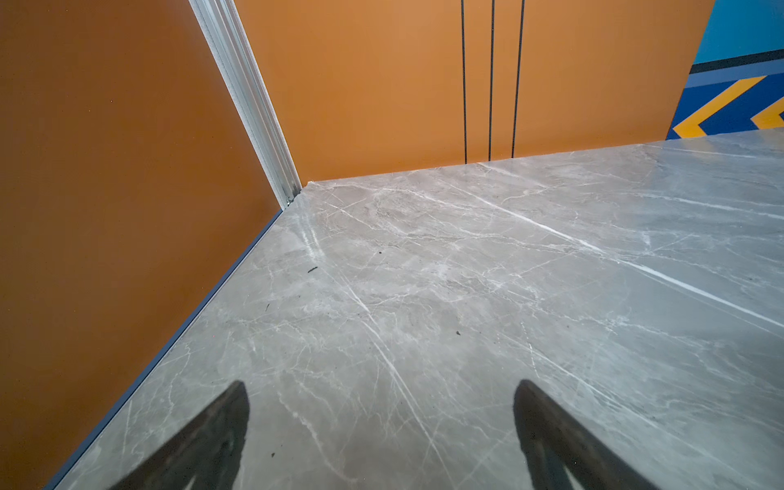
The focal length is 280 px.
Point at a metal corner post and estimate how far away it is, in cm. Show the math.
Position in the image: (246, 70)
Edges: (235, 105), (266, 91)
Size in the image = √((266 - 235)² + (105 - 91)²) = 34 px
True size ≈ 5.5 cm
Distance = focal length · true size / size in the image = 280 · 5.5 / 34 = 45.3 cm
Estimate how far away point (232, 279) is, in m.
0.33
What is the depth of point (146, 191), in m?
0.32
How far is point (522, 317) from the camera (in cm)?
21.3
